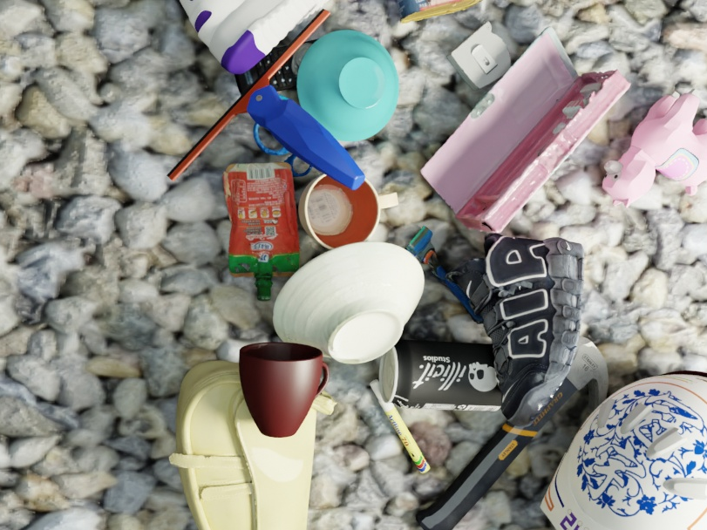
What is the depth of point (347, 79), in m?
0.859
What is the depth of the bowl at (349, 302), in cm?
87.5
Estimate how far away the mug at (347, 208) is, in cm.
88.3
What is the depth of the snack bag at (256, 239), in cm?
89.5
